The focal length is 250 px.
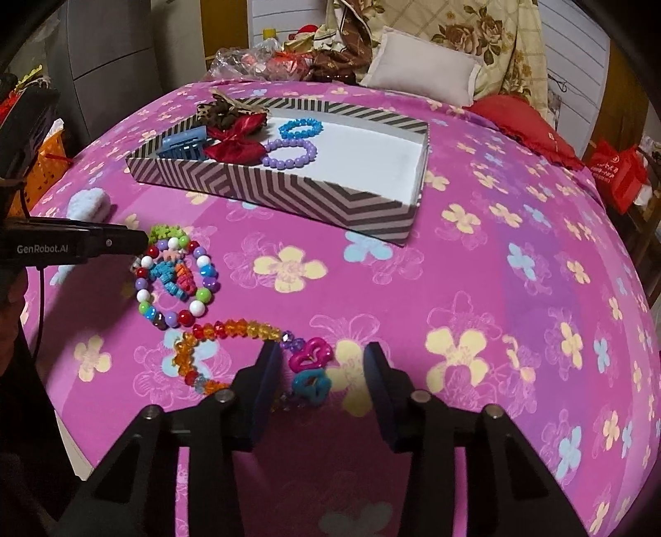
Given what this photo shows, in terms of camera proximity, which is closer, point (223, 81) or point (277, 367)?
point (277, 367)

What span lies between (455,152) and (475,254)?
0.224 metres

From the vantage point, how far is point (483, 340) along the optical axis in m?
0.133

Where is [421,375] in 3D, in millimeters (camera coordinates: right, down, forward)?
(55, 50, 122)

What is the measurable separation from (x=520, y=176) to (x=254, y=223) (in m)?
0.414

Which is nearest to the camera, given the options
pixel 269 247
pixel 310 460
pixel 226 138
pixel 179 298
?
pixel 310 460

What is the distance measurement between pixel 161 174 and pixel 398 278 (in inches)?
9.97

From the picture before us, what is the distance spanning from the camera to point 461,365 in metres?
0.124

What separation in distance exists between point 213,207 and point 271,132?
175mm

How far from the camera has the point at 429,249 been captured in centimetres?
17.7

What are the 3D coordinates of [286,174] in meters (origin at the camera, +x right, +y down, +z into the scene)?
(-0.022, -0.075, 0.163)

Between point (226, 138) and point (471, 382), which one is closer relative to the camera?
point (471, 382)

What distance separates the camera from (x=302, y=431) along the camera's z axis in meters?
0.106

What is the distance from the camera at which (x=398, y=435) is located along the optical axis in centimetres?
6.3

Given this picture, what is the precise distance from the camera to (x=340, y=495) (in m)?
0.086

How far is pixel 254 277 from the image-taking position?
0.159 meters

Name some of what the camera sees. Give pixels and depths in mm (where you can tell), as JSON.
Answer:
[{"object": "striped box", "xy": [289, 194], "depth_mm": 178}, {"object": "red bag", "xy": [616, 174]}, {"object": "multicolour bead bracelet", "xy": [178, 281]}, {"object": "orange bead bracelet", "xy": [231, 331]}]

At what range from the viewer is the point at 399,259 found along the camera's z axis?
0.170 metres
